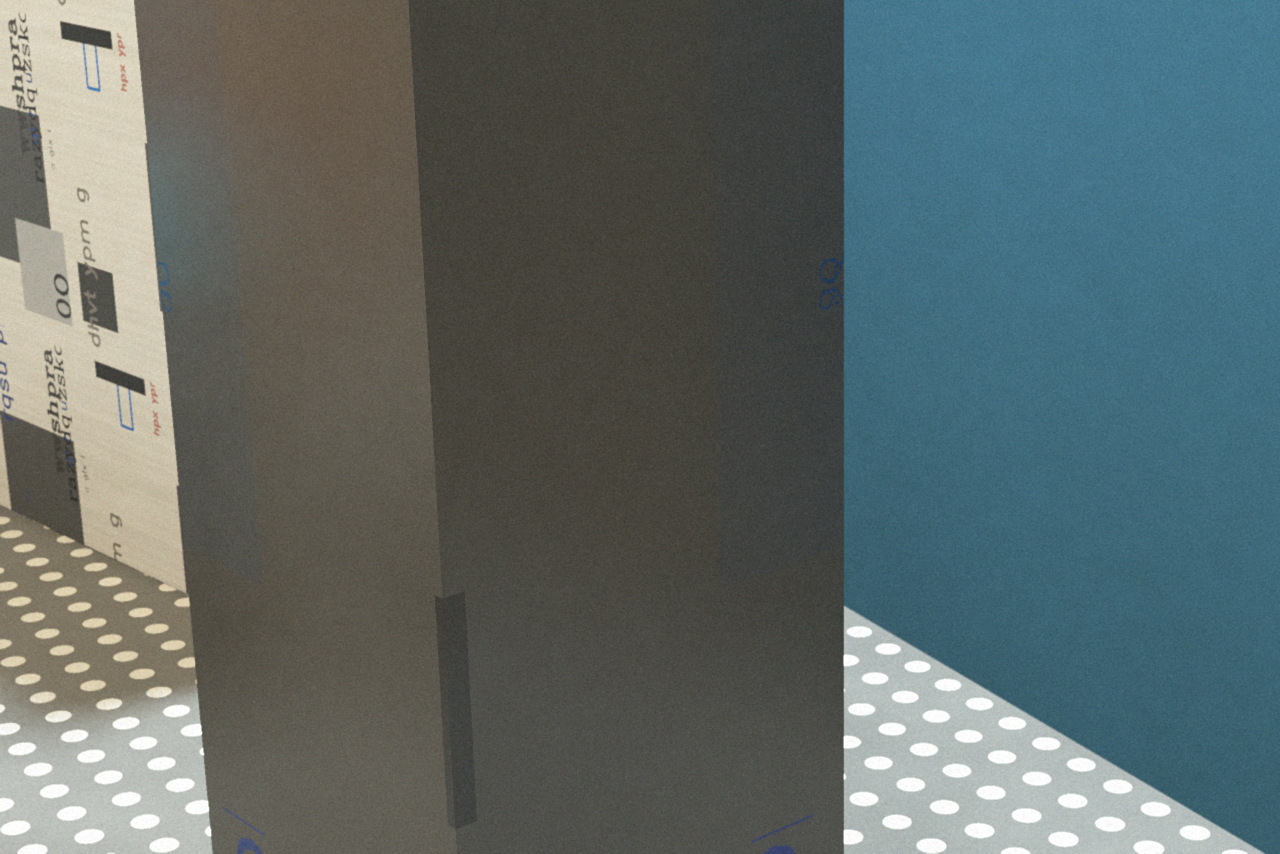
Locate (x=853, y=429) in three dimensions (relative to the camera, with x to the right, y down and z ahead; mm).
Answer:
(69, 1, 811)

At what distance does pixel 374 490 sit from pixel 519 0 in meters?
0.068

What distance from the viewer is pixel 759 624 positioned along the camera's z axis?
364 mm

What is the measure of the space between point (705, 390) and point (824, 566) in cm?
4.0

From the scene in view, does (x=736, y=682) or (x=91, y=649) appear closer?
(x=736, y=682)

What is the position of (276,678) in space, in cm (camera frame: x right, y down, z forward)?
(-5.3, 3.7, 36.5)

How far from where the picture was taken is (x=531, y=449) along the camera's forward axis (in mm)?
328

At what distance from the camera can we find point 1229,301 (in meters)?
0.643

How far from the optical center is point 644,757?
35.5 centimetres

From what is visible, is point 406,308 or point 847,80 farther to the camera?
point 847,80

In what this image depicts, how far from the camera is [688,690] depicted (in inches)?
14.07

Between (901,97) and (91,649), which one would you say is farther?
(901,97)

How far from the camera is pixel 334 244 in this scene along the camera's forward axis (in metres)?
0.325

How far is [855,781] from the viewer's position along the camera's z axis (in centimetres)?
46.8

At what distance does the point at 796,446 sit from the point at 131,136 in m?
0.224

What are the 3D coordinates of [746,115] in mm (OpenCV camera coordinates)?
(14, -42, 338)

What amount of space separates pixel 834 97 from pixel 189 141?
0.090 m

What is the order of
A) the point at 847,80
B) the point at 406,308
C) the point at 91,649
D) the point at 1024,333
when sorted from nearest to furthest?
the point at 406,308
the point at 91,649
the point at 1024,333
the point at 847,80

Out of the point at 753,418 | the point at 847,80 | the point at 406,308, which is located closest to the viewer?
the point at 406,308

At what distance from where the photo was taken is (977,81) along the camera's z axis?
28.30 inches

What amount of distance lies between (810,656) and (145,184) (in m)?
0.222

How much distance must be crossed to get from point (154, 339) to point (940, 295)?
289mm

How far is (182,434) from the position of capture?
37.0 centimetres
